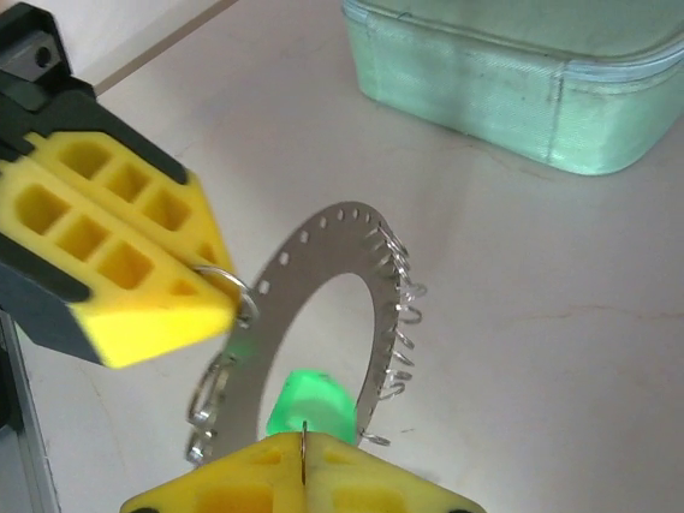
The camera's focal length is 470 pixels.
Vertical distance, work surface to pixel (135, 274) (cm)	21.1
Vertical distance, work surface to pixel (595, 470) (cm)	0.0
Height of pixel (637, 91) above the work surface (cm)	7.0
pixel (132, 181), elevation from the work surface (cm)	21.8
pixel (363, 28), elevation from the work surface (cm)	7.5
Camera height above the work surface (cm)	29.6
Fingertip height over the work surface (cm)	20.2
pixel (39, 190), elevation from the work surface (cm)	23.3
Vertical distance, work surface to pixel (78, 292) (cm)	22.2
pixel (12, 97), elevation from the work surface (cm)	24.3
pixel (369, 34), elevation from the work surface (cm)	7.2
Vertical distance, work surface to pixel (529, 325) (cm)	0.0
